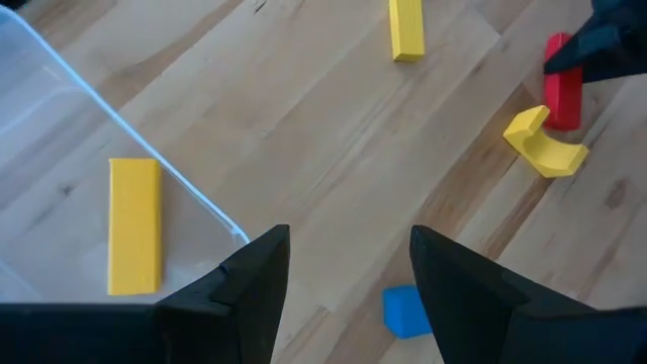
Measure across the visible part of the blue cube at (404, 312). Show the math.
Physical span ≈ 4.0 cm
Opposite edges: (399, 285), (409, 337)
Span in pixels = sqrt((409 - 399)^2 + (337 - 285)^2) = 53 px
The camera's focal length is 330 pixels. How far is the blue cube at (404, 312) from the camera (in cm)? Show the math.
Distance = focal length * physical span / span in pixels = 330 * 4.0 / 53 = 24.9 cm
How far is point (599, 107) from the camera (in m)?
0.335
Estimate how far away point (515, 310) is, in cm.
5.9
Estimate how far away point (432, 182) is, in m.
0.288
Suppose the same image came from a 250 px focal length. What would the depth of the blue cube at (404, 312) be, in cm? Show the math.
Distance = focal length * physical span / span in pixels = 250 * 4.0 / 53 = 18.9 cm
